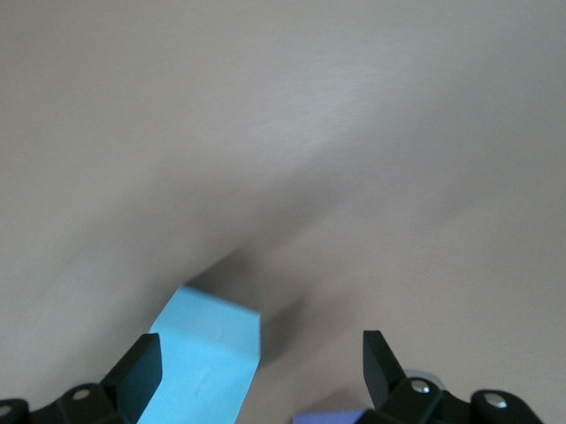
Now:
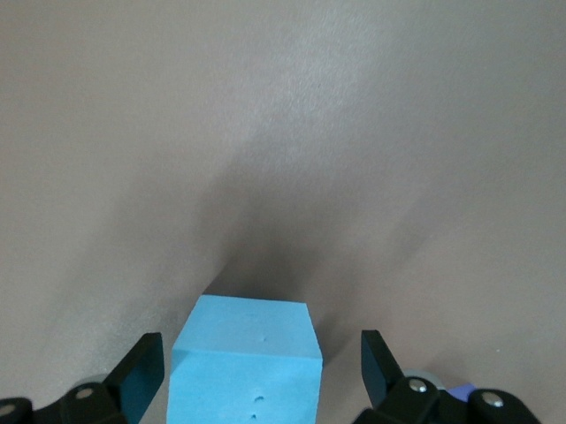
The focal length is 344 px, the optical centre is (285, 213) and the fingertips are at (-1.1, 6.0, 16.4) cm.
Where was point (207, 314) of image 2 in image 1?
[180, 306]
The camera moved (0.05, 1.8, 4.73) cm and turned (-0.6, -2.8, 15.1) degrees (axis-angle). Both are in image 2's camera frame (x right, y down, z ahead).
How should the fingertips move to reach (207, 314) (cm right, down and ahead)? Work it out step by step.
Same point in image 1: (180, 306)
Lens distortion: small
Without the rotation = (180, 306) rotated by (0.6, 2.8, -15.1) degrees = (225, 323)
Parallax in x = 225 - 207 = 18 px
Pixels from centre = 225 - 285 = -60 px
Depth = (focal length · move right - pixels from centre · move ahead) / parallax = (344 · 0.05 - (-60) · 4.73) / 18 = (17.2 - (-283.8)) / 18 = 301 / 18 = 16.7 cm
Right of the camera = (x - centre x) · depth / focal length = (207 - 285) · 16.7 / 344 = -3.8 cm
Down from the camera = (y - centre y) · depth / focal length = (314 - 213) · 16.7 / 344 = 4.9 cm
Offset = (right, down, depth) - fingertips = (-3.8, 4.9, 16.7) - (-1.1, 6.0, 16.4) = (-2.7, -1.1, 0.3) cm
Would the fingertips close on that exact spot? maybe
